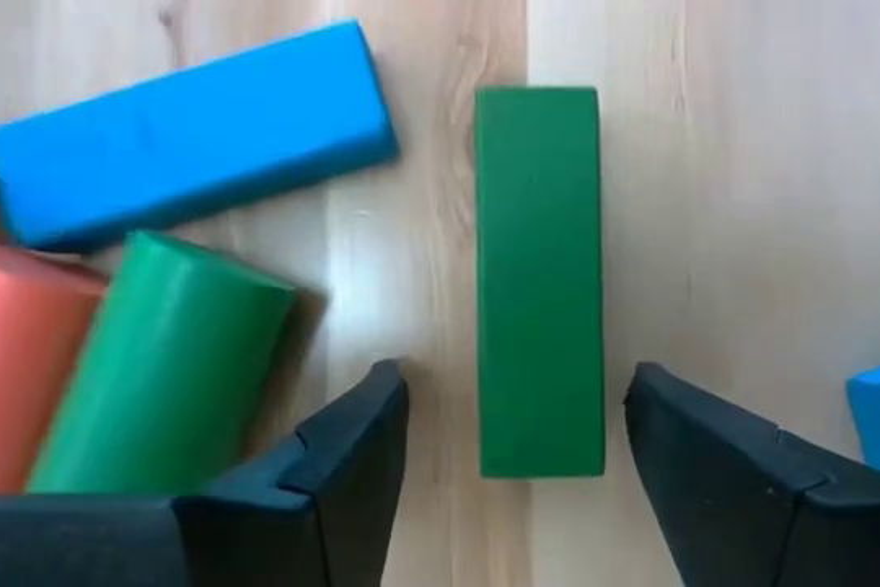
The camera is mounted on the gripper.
Input: If the gripper were to line up with the green bar at (158,406), would it shift left or right?
Output: left
Input: How much space is there between your fingertips and the long green block at (543,437) in millimetres? Leave out the unit.
Output: 12
